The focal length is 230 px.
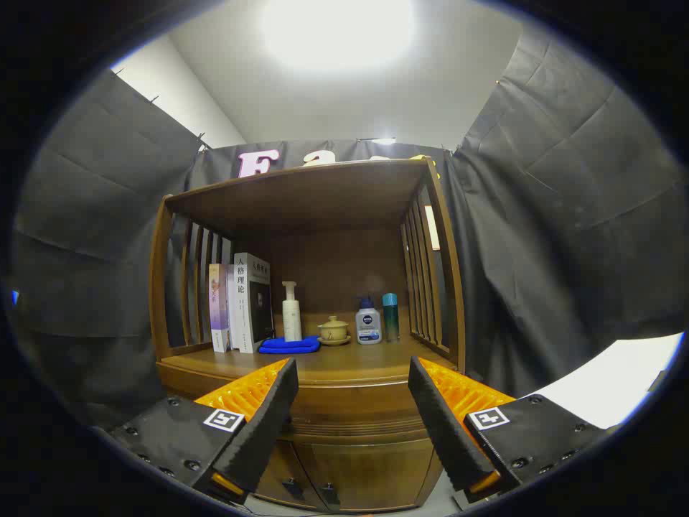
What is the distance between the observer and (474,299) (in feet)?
3.502

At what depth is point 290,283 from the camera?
23.00 inches

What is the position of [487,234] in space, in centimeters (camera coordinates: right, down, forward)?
(74.7, -15.3, 106.8)

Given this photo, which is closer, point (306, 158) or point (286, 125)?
point (306, 158)

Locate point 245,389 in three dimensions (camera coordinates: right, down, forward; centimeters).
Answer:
(-5.2, 7.6, 9.5)

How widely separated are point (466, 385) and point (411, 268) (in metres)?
0.492

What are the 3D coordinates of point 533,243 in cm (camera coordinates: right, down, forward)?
(83.3, -9.1, 79.4)

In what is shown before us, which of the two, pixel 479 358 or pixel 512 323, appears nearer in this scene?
pixel 512 323

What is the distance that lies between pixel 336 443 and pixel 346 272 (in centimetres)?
51.3

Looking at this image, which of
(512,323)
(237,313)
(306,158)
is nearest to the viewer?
(237,313)

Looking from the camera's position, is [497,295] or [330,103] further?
[330,103]

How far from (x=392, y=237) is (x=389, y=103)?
242.0cm

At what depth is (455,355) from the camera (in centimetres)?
28.2

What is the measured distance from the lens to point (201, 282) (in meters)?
0.519

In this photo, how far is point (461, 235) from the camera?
1246mm

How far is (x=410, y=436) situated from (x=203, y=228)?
2.234 feet

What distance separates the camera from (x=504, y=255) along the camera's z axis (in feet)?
3.105

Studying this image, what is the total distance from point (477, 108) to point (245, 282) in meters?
3.109

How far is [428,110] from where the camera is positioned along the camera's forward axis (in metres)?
2.105

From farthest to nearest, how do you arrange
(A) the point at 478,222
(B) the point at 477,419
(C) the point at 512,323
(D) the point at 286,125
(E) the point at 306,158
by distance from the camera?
(D) the point at 286,125 > (E) the point at 306,158 > (A) the point at 478,222 > (C) the point at 512,323 > (B) the point at 477,419

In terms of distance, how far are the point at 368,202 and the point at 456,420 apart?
1.667 ft

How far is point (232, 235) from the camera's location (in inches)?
25.76

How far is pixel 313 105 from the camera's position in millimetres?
2152
